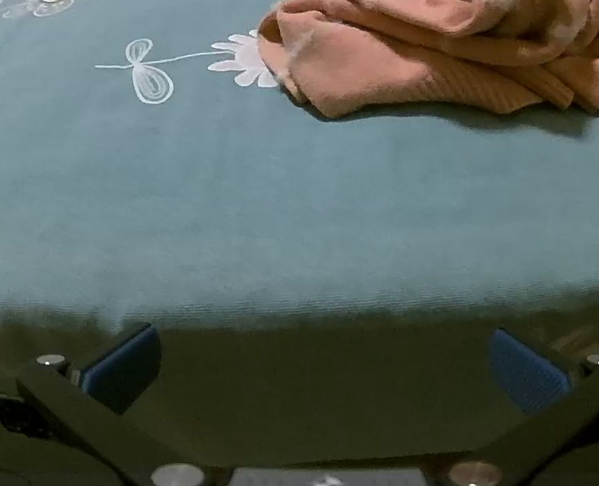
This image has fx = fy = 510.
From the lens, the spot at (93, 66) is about 442 millimeters away.
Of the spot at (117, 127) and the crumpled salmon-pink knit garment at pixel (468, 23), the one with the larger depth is the spot at (117, 127).
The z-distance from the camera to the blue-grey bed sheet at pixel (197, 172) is 319 millimeters.
